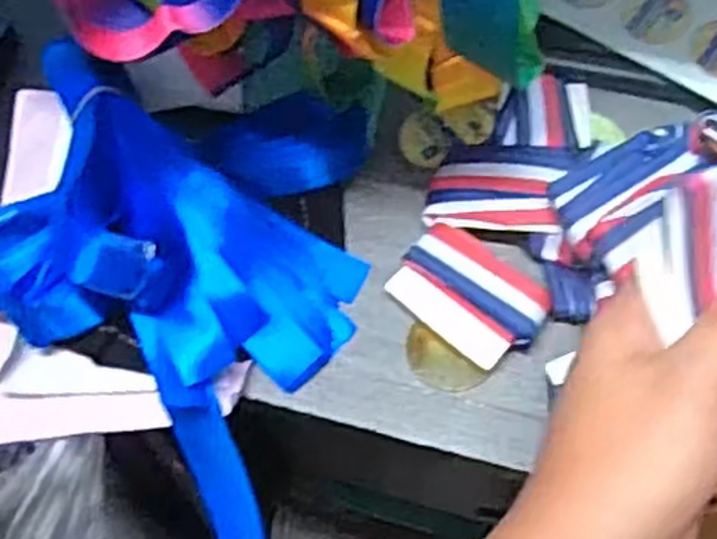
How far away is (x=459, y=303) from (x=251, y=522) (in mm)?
147

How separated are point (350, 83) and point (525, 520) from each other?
0.920 feet

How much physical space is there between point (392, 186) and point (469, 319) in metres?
0.102

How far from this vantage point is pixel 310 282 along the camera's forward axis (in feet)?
1.513

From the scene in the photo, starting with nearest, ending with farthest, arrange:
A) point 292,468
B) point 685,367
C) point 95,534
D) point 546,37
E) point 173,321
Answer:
point 685,367 → point 173,321 → point 546,37 → point 95,534 → point 292,468

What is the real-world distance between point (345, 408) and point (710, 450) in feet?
0.679

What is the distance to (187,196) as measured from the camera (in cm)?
45.3

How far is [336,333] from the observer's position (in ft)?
1.495

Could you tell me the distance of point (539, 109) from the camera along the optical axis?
50.0cm

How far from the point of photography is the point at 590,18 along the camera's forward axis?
20.68 inches

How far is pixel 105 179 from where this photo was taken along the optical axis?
1.445 ft

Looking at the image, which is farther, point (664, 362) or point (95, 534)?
point (95, 534)

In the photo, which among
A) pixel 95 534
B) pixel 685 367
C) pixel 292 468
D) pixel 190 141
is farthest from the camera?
pixel 292 468

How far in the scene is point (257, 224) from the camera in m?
0.460

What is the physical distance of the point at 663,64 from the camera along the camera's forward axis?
0.509m

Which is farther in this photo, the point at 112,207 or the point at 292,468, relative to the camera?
the point at 292,468

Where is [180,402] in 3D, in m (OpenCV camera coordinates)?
(-0.080, 0.060, 0.427)

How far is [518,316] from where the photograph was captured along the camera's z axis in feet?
1.417

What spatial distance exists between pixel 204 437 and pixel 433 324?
12.1 centimetres

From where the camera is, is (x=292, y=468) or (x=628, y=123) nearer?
(x=628, y=123)

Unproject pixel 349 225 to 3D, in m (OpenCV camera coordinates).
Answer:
(-0.005, -0.024, 0.495)

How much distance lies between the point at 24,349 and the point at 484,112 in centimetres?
27.2

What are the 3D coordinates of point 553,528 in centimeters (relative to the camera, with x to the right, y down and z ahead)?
(5.7, 7.5, 26.6)
